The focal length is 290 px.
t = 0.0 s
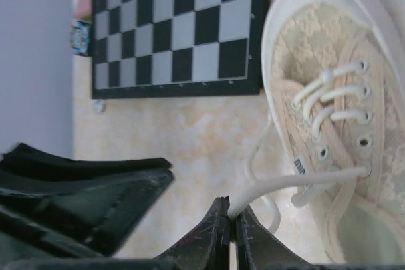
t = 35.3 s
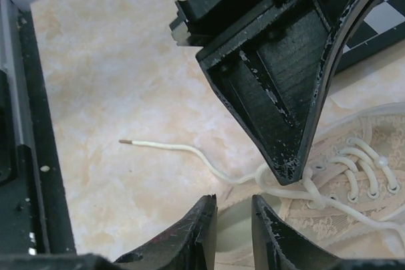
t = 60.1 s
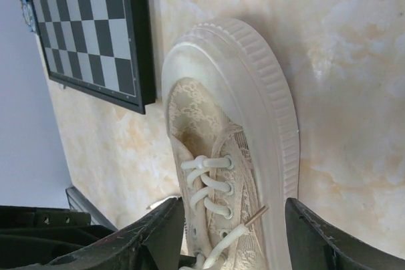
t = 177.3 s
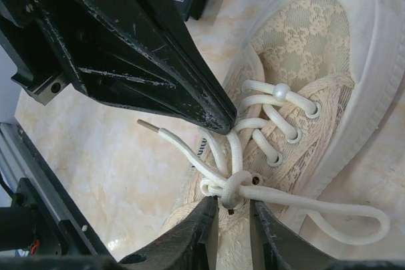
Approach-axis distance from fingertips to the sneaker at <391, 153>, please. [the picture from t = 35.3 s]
3.0 in.
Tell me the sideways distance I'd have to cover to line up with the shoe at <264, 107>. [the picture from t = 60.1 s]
Right: 0.7 in.
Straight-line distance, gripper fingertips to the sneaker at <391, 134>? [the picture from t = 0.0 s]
3.8 in.
